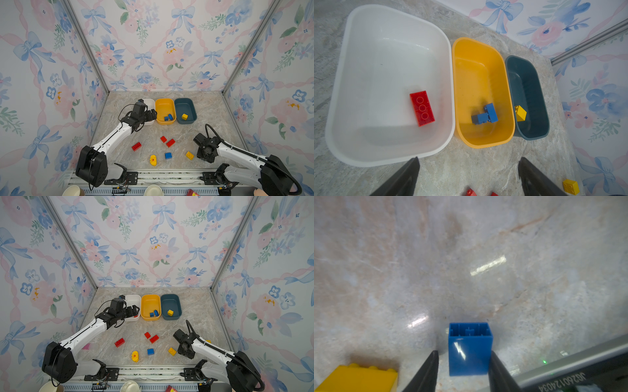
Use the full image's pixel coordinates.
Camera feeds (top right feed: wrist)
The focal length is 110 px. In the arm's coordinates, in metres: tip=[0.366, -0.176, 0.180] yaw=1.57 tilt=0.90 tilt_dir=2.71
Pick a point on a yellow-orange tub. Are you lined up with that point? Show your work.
Yellow-orange tub: pixel (467, 59)
Where the gripper would land if it went straight down: (438, 153)
Gap right in the picture: about 0.080 m
Gap up in the picture: about 0.236 m
Picture right, in the arm's axes = (cos(yaw), sin(yaw)) = (cos(1.57), sin(1.57)) = (0.001, 1.000)
Picture up, in the arm's axes = (-sin(yaw), cos(yaw)) = (-1.000, 0.001)
Move = gap right * picture right + gap up * picture up = 0.080 * (0.001, 1.000) + 0.236 * (-1.000, 0.001) = (-0.236, 0.080) m
Goal = tip + move = (0.366, -0.176) + (-0.236, 0.080) = (0.130, -0.096) m
Length of the move = sqrt((-0.236)^2 + 0.080^2) = 0.249 m
Lined up (within 0.02 m)? 0.249 >= 0.02, so no
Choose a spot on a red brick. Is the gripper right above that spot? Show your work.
Red brick: pixel (422, 108)
Where the gripper would land if it went straight down: (438, 153)
Gap right in the picture: about -0.029 m
Gap up in the picture: about 0.077 m
Picture right, in the arm's axes = (cos(yaw), sin(yaw)) = (cos(1.57), sin(1.57)) = (0.001, 1.000)
Picture up, in the arm's axes = (-sin(yaw), cos(yaw)) = (-1.000, 0.001)
Move = gap right * picture right + gap up * picture up = -0.029 * (0.001, 1.000) + 0.077 * (-1.000, 0.001) = (-0.077, -0.029) m
Goal = tip + move = (0.366, -0.176) + (-0.077, -0.029) = (0.289, -0.205) m
Length of the move = sqrt((-0.077)^2 + (-0.029)^2) = 0.082 m
Lined up (within 0.02 m)? 0.082 >= 0.02, so no
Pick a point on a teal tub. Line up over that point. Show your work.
Teal tub: pixel (526, 84)
Where the gripper would land if it went straight down: (438, 153)
Gap right in the picture: about 0.331 m
Gap up in the picture: about 0.208 m
Picture right, in the arm's axes = (cos(yaw), sin(yaw)) = (cos(1.57), sin(1.57)) = (0.001, 1.000)
Picture up, in the arm's axes = (-sin(yaw), cos(yaw)) = (-1.000, 0.001)
Move = gap right * picture right + gap up * picture up = 0.331 * (0.001, 1.000) + 0.208 * (-1.000, 0.001) = (-0.208, 0.331) m
Goal = tip + move = (0.366, -0.176) + (-0.208, 0.331) = (0.158, 0.155) m
Length of the move = sqrt((-0.208)^2 + 0.331^2) = 0.391 m
Lined up before moving (within 0.02 m)? 0.391 >= 0.02, so no
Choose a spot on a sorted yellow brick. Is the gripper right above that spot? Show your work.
Sorted yellow brick: pixel (520, 112)
Where the gripper would land if it went straight down: (438, 153)
Gap right in the picture: about 0.259 m
Gap up in the picture: about 0.097 m
Picture right, in the arm's axes = (cos(yaw), sin(yaw)) = (cos(1.57), sin(1.57)) = (0.001, 1.000)
Picture up, in the arm's axes = (-sin(yaw), cos(yaw)) = (-1.000, 0.001)
Move = gap right * picture right + gap up * picture up = 0.259 * (0.001, 1.000) + 0.097 * (-1.000, 0.001) = (-0.097, 0.259) m
Goal = tip + move = (0.366, -0.176) + (-0.097, 0.259) = (0.269, 0.083) m
Length of the move = sqrt((-0.097)^2 + 0.259^2) = 0.277 m
Lined up (within 0.02 m)? 0.277 >= 0.02, so no
